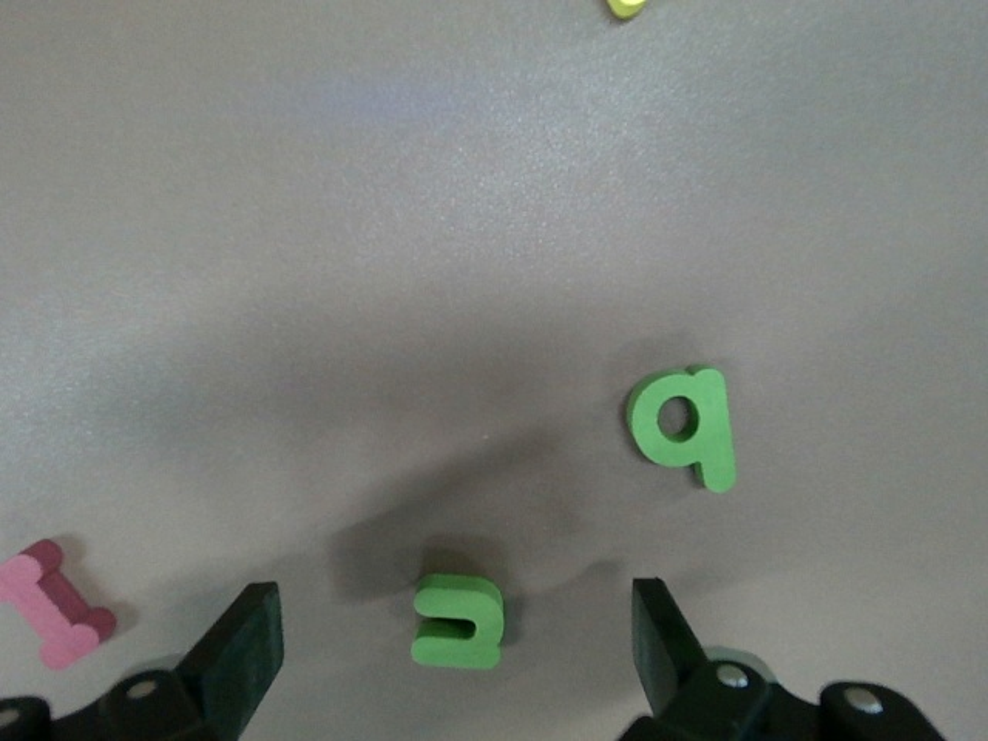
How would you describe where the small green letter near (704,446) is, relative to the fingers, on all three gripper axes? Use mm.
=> 62 mm to the right; 43 mm up; 11 mm back
